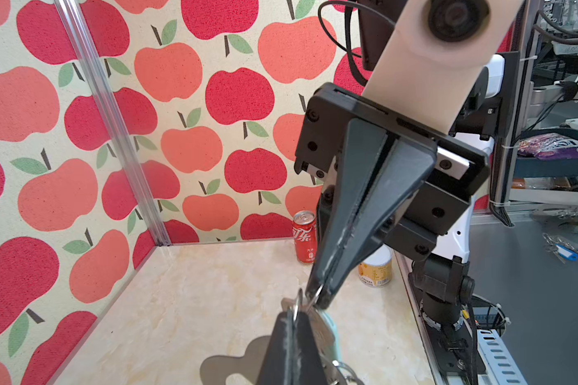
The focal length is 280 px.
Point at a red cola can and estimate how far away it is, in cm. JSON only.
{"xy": [303, 222], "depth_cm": 67.0}
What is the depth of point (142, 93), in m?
0.759
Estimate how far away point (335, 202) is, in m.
0.129
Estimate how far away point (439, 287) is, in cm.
44.0
